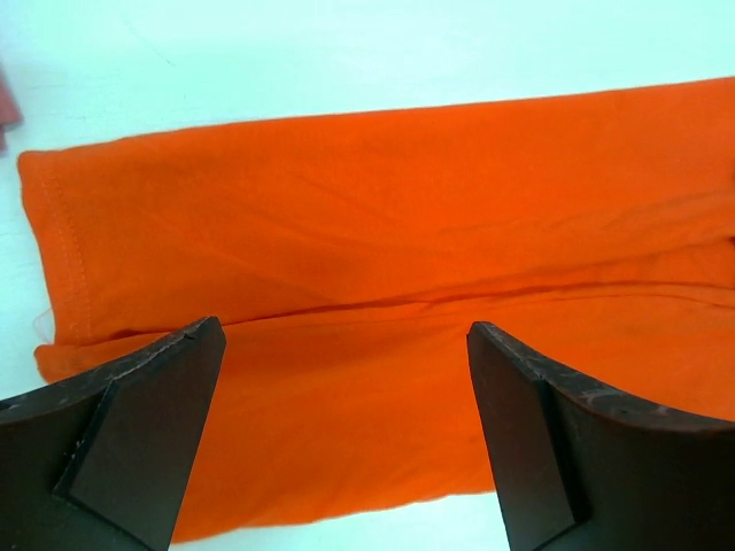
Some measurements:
State the distance between the gripper fingertips and the orange cloth at pixel <346, 241>. 9.9 centimeters.
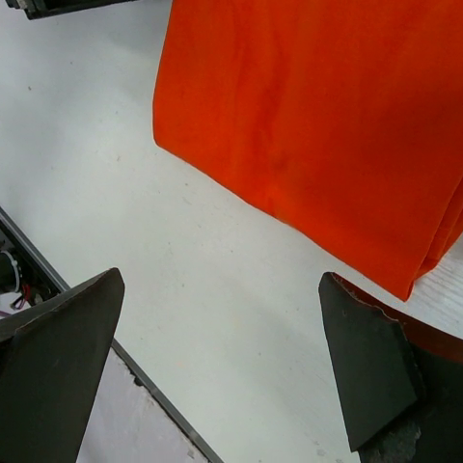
State the distance between the gripper fingertips and the orange cloth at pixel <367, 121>. 12.4 centimeters.
